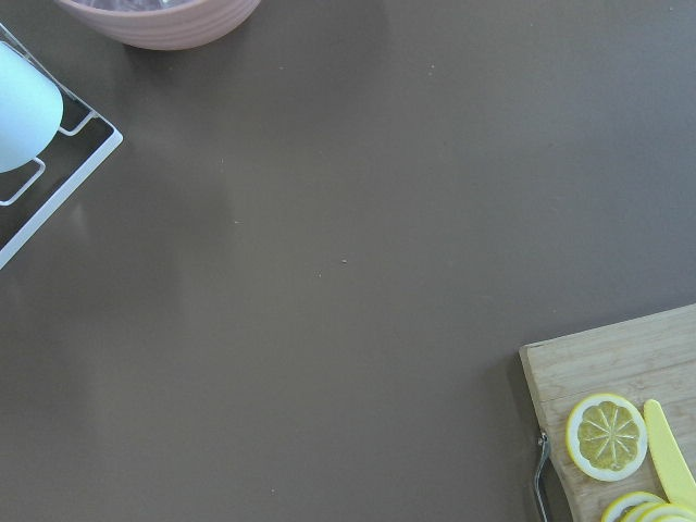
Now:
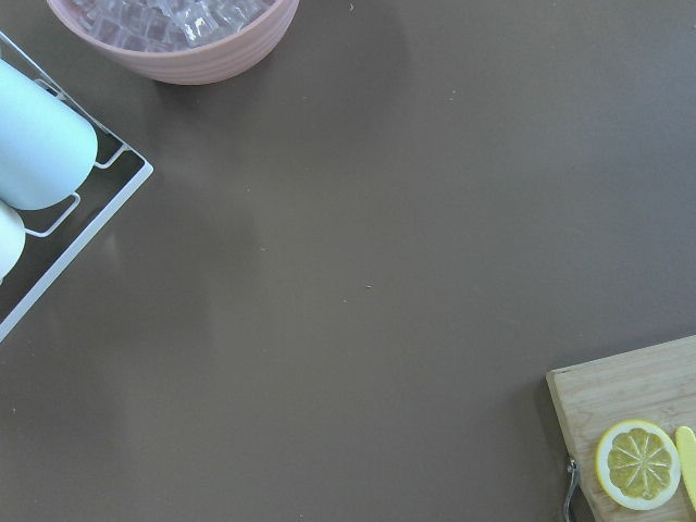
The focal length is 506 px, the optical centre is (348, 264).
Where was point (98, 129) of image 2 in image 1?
[64, 95]
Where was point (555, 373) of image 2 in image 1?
[528, 347]
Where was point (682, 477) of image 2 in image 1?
[649, 449]
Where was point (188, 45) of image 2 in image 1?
[161, 7]
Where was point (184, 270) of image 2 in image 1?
[154, 242]
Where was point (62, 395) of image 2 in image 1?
[26, 369]
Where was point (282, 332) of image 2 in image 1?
[256, 306]
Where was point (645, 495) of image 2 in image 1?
[613, 466]
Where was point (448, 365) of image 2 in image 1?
[423, 340]
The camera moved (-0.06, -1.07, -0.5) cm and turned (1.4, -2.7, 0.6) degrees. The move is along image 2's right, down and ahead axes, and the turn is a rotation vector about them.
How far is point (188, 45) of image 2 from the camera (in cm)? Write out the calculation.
Same point in image 1: (161, 7)
Lens distortion: small
Corrected for the turn = (161, 7) rotated by (-1.4, 2.7, -0.6) degrees = (187, 28)
Shift in y = 28 − 45 = -17 px
Pixels from centre = 28 − 264 = -236 px
Depth = (focal length × move down − pixels from centre × move ahead) / shift = (506 × (-1.07) − (-236) × (-0.5)) / (-17) = (-541.42 − 118) / (-17) = -659.42 / (-17) = 38.8 cm
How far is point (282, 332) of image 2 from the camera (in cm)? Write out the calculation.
Same point in image 1: (256, 306)
Lens distortion: small
Corrected for the turn = (256, 306) rotated by (-1.4, 2.7, -0.6) degrees = (281, 319)
Shift in y = 319 − 332 = -13 px
Pixels from centre = 319 − 264 = 55 px
Depth = (focal length × move down − pixels from centre × move ahead) / shift = (506 × (-1.07) − 55 × (-0.5)) / (-13) = (-541.42 − (-27.5)) / (-13) = -513.92 / (-13) = 39.5 cm
